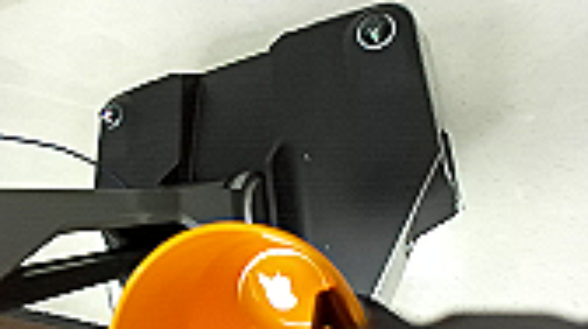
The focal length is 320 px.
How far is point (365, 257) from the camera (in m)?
0.40
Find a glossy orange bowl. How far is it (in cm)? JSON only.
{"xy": [236, 281], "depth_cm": 16.8}
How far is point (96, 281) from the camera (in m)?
0.31
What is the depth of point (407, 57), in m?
0.43
